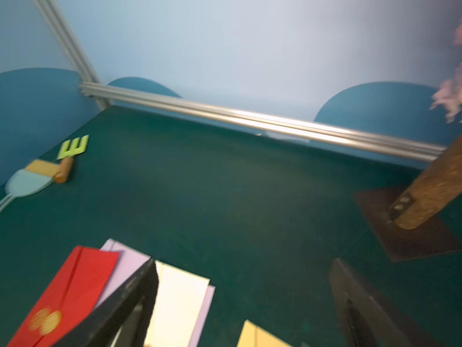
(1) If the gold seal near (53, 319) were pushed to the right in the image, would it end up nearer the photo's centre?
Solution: Yes
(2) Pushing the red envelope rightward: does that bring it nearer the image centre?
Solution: Yes
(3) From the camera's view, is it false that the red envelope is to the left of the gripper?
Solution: No
